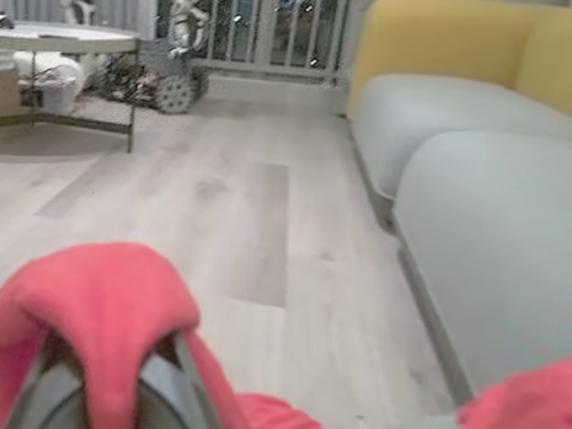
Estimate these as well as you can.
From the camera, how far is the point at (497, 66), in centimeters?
That's 290.2 centimeters.
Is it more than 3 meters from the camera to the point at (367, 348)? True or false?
false
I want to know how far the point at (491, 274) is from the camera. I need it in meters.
About 1.085 meters from the camera.
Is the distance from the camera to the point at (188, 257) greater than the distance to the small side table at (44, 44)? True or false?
false
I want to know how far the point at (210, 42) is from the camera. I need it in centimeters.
I'd say 411.4 centimeters.
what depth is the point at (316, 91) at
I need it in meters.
It's about 3.973 meters away.
